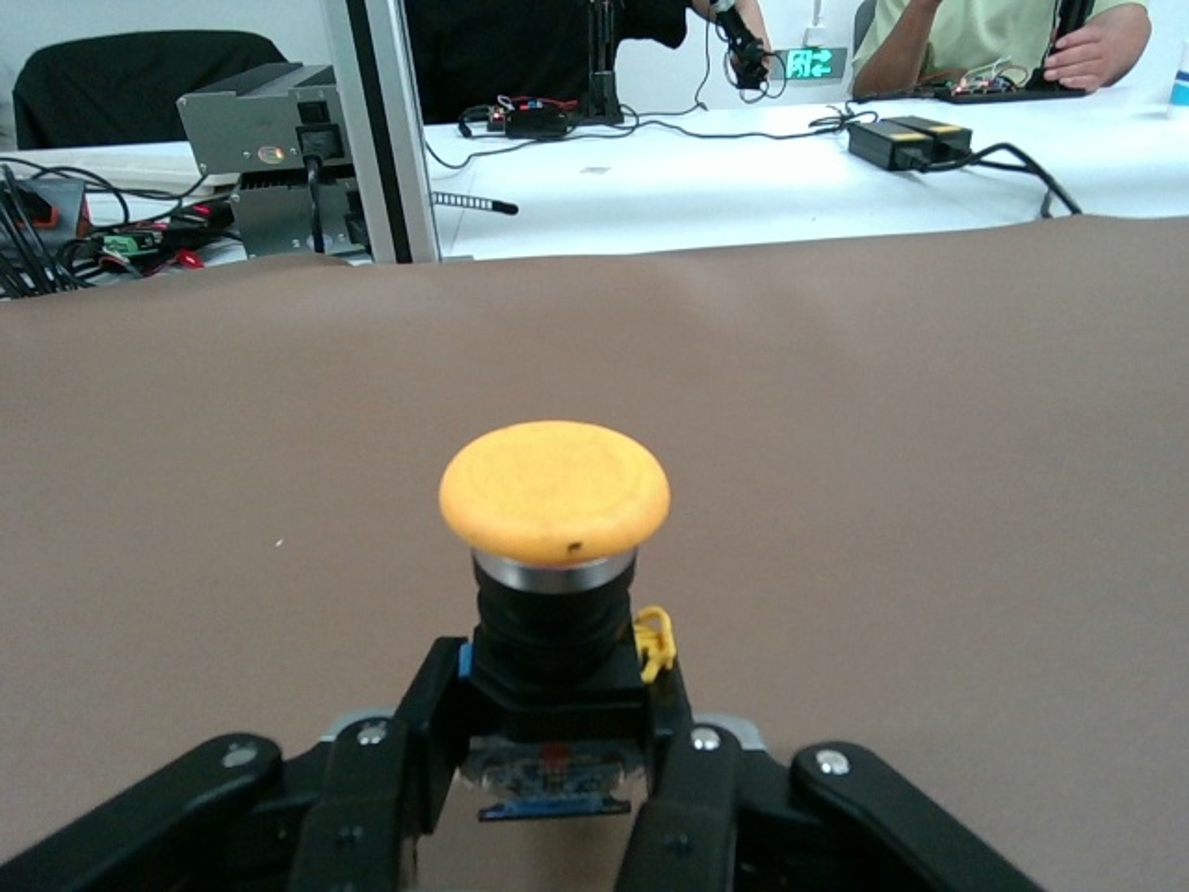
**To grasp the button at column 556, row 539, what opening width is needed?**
~38 mm

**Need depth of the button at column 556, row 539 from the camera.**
~111 mm

